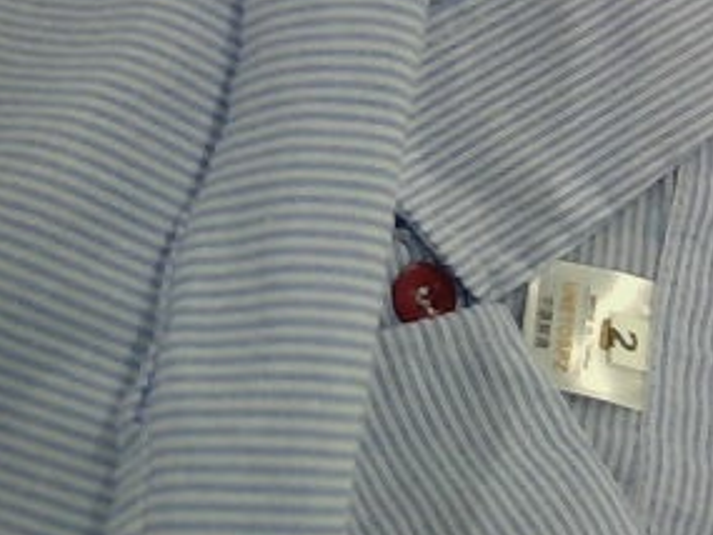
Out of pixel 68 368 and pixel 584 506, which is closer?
pixel 68 368

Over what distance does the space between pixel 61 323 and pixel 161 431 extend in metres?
0.02

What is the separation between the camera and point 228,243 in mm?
181

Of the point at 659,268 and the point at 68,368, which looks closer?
the point at 68,368

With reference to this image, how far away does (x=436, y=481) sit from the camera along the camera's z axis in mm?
194

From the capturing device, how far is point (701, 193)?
22.8 cm

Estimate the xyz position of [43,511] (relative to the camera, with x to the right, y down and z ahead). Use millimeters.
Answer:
(-46, 36, 169)

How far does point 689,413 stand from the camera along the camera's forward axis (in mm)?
215

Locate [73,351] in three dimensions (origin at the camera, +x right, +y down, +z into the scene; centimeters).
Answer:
(-4.3, 1.3, 17.4)

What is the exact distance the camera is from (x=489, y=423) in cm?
20.1

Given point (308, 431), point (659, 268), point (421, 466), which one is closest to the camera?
point (308, 431)

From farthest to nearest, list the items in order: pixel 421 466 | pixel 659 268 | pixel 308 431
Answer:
pixel 659 268
pixel 421 466
pixel 308 431

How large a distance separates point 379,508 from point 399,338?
28 millimetres

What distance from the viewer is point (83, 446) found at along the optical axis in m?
0.17

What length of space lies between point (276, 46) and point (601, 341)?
81 mm

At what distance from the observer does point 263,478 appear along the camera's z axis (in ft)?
0.55

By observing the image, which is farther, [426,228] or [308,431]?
[426,228]

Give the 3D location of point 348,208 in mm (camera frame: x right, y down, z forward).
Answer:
(-1, -9, 181)

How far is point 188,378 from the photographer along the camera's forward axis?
0.572ft

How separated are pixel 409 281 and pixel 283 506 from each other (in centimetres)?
5.4

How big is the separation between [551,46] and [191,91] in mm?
75

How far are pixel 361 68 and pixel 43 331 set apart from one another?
66mm

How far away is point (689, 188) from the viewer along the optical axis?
8.97 inches
